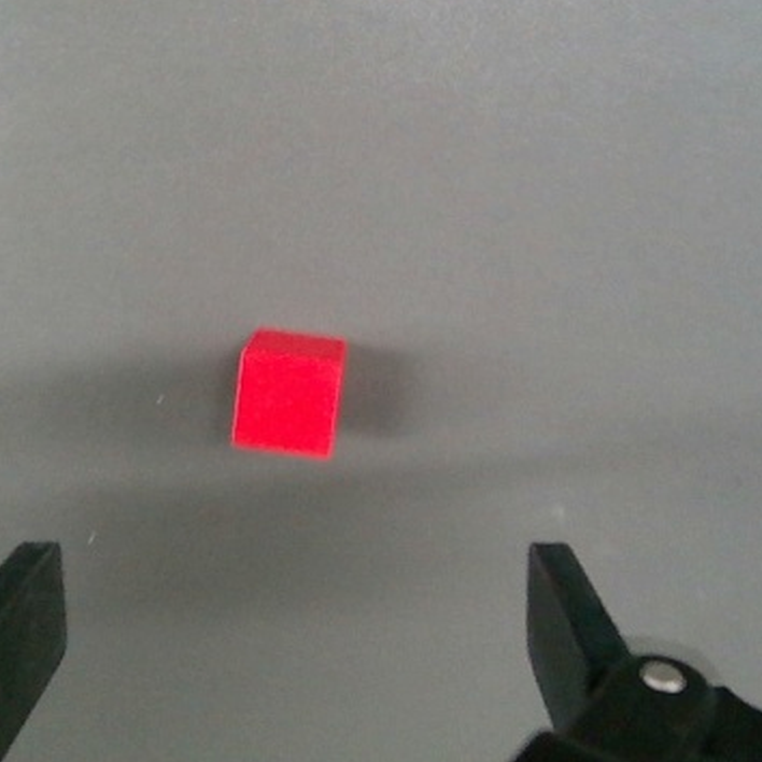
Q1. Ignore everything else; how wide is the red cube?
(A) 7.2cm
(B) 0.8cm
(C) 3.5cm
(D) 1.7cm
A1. C

